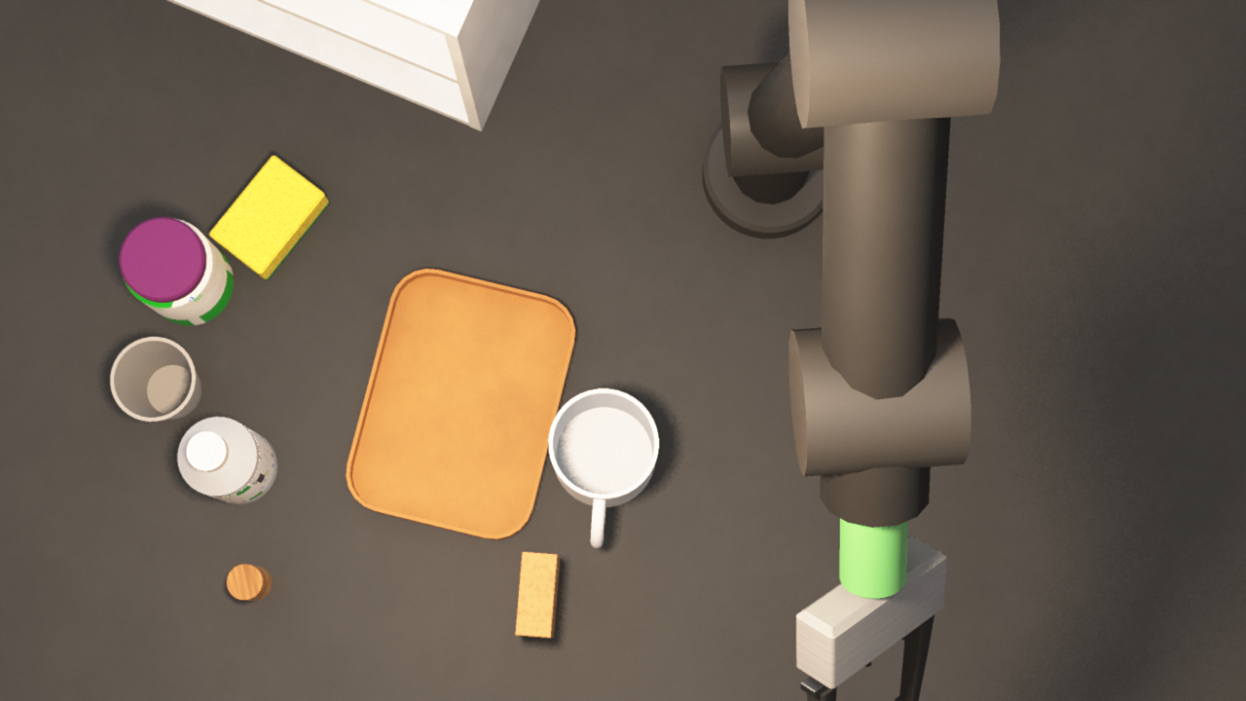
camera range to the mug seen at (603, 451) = 1.7 meters
